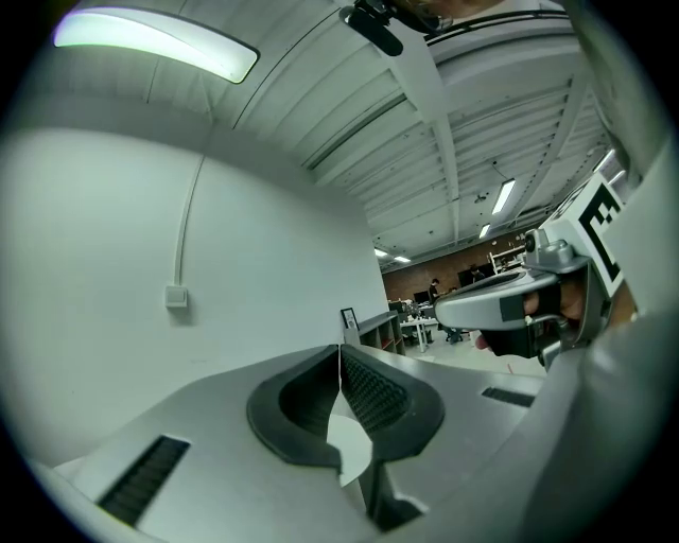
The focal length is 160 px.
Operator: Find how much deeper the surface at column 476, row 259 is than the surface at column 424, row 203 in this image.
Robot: 1.76 metres
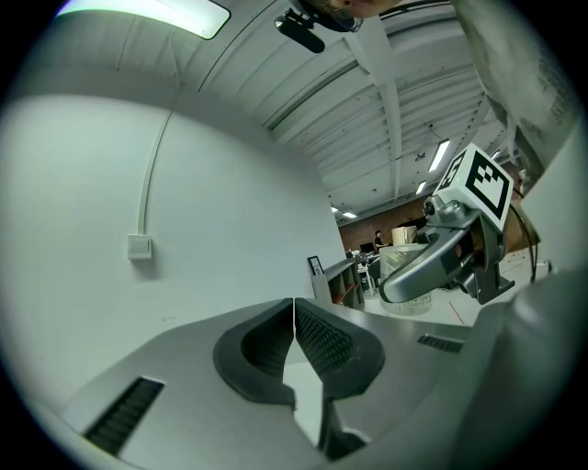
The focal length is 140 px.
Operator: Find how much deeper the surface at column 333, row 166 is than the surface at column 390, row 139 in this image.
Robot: 0.63 metres
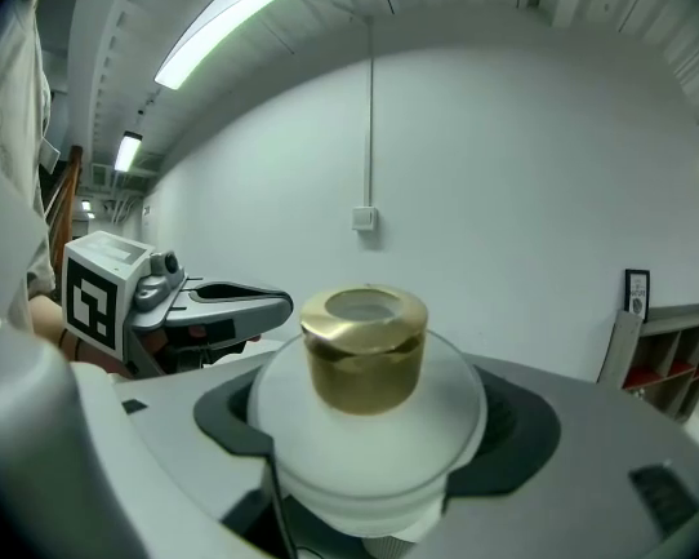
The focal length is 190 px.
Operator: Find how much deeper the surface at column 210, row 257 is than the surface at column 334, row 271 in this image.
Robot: 0.53 metres
